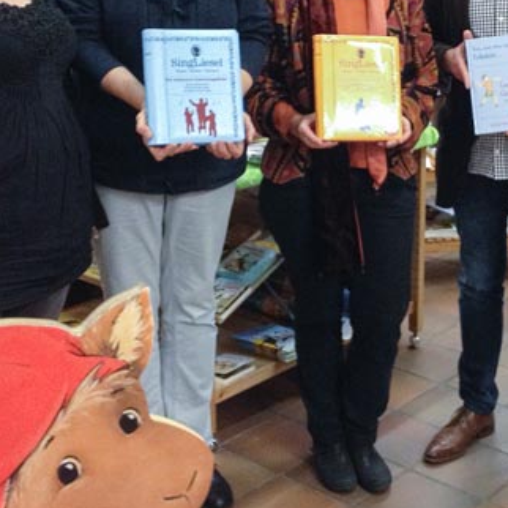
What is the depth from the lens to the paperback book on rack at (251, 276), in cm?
308.8
